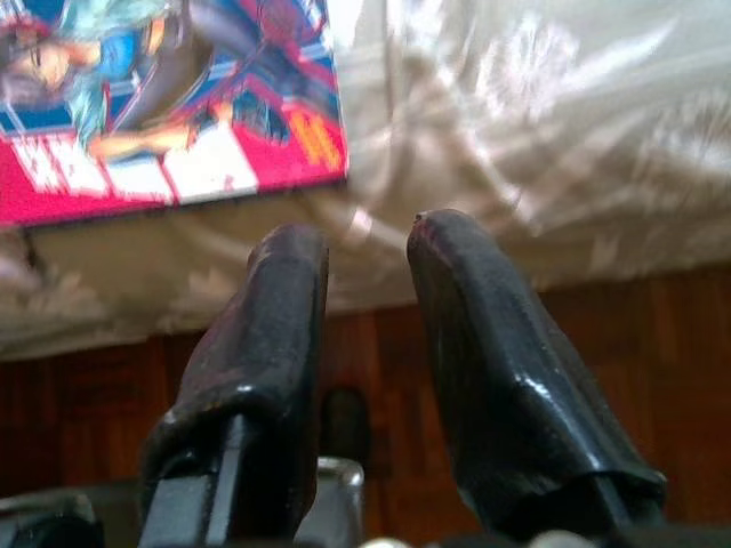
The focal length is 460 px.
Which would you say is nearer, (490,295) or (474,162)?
(490,295)

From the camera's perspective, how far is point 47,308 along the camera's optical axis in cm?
30.8

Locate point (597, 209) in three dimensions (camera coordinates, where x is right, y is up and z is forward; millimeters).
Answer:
(150, 38, 289)

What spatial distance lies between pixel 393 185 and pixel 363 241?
38 millimetres

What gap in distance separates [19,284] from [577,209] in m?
0.349

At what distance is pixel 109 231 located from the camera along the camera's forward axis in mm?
272

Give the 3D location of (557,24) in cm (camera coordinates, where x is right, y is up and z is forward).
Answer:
(11.4, 14.3, 26.5)

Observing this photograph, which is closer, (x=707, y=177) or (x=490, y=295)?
(x=490, y=295)

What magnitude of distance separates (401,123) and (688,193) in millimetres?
186

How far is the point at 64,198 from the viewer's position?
259 millimetres

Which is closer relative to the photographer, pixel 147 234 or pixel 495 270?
pixel 495 270

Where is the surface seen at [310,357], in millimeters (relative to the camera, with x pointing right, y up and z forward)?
(-7, -12, 62)

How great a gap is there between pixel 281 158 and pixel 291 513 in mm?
215

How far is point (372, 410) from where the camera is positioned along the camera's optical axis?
2.335 feet

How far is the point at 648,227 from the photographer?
0.343 metres

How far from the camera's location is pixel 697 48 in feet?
0.855

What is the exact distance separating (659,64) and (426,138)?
0.141 meters

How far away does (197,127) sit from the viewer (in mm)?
259

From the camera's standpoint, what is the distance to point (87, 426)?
32.56 inches

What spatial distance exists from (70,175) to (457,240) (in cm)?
26.1

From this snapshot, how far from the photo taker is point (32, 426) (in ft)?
2.747
